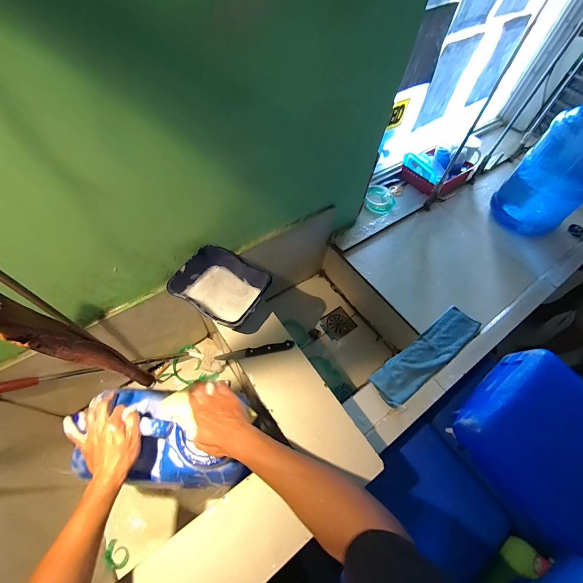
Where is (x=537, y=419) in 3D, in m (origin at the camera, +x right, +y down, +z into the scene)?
(0.662, 0.344, 0.791)

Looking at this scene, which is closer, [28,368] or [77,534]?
[77,534]

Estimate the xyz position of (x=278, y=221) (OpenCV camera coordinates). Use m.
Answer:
(-0.038, -0.204, 0.859)

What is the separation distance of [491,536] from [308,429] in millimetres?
589

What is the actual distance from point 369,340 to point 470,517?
557mm

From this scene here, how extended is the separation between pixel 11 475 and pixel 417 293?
3.670ft

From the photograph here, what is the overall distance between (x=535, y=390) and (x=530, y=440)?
0.133m

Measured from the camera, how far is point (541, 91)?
144.6 centimetres

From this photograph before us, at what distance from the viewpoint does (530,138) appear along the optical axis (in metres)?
1.395

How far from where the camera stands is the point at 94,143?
0.442 meters

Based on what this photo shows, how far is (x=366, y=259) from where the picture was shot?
41.66 inches

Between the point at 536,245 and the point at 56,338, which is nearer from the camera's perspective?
the point at 56,338

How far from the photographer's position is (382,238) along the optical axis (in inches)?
43.74

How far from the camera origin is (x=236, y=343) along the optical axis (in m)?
0.697

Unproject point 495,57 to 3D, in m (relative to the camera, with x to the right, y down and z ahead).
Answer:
(0.807, -0.924, 1.160)

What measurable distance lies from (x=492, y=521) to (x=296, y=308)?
821 mm

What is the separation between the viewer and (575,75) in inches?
51.07

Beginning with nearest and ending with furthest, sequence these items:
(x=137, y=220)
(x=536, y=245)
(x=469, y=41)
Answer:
(x=137, y=220), (x=469, y=41), (x=536, y=245)

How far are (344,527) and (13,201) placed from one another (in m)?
0.639

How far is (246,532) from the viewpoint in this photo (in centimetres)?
52.3

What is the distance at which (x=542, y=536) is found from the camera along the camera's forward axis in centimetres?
72.2

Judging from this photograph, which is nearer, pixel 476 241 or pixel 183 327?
pixel 183 327

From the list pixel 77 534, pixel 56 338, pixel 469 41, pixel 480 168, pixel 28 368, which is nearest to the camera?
pixel 56 338
